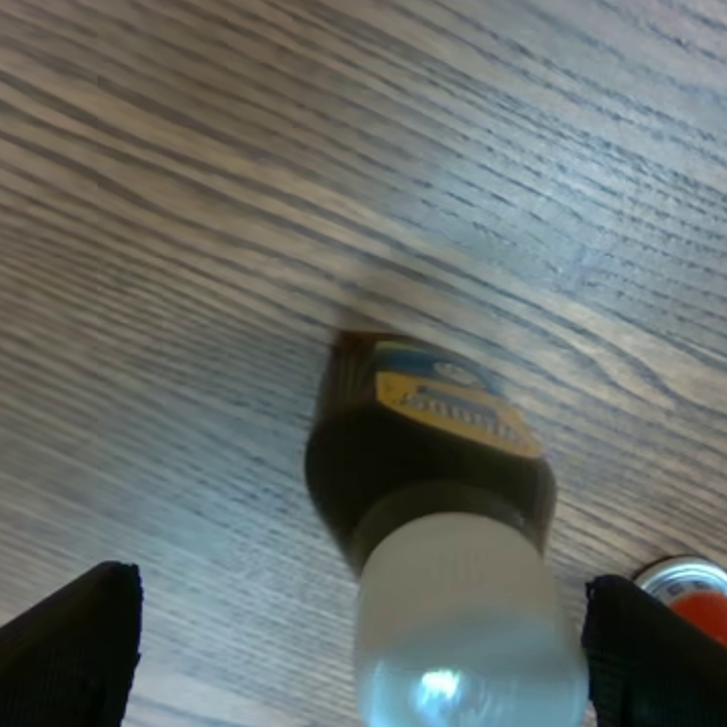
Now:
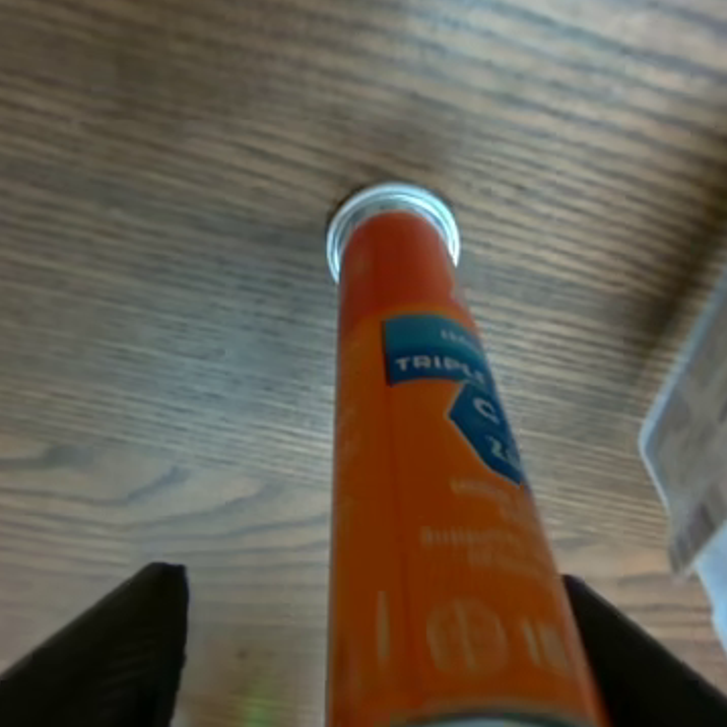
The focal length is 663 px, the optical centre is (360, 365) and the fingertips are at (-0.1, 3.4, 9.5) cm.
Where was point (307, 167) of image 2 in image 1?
[630, 536]
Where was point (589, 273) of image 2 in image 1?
out of view
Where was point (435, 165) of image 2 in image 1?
out of view
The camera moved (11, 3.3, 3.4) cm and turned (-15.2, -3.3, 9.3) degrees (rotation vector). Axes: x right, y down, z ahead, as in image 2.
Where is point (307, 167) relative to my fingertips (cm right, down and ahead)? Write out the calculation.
In image 1: (630, 536)
Lens distortion: small
Corrected for the turn = (630, 536) rotated by (15.2, 3.3, -9.3) degrees = (679, 311)
Parallax in x = 679 - 307 = 372 px
Pixels from centre = 679 - 360 = 319 px
Depth = (focal length * move right - pixels from centre * move ahead) / parallax = (663 * 11 - 319 * 3.4) / 372 = (7293 - 1084.6) / 372 = 6208.4 / 372 = 16.7 cm
Right of the camera = (x - centre x) * depth / focal length = (307 - 360) * 16.7 / 663 = -1.3 cm
Down from the camera = (y - centre y) * depth / focal length = (167 - 365) * 16.7 / 663 = -5.0 cm
From the fingertips = (right, down, depth) - fingertips = (-1.3, -5.0, 16.7) - (-0.1, 3.4, 9.5) = (-1.2, -8.4, 7.2) cm
Between the fingers? no
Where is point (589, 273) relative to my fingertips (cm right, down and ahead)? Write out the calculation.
In image 1: out of view, so can't triangulate
Depth ≈ 18.0 cm
Right of the camera = (x - centre x) * depth / focal length = (589 - 360) * 18.0 / 663 = 6.2 cm
Down from the camera = (y - centre y) * depth / focal length = (273 - 365) * 18.0 / 663 = -2.5 cm
From the fingertips = (right, down, depth) - fingertips = (6.2, -2.5, 18.0) - (-0.1, 3.4, 9.5) = (6.3, -5.9, 8.5) cm
Between the fingers? no
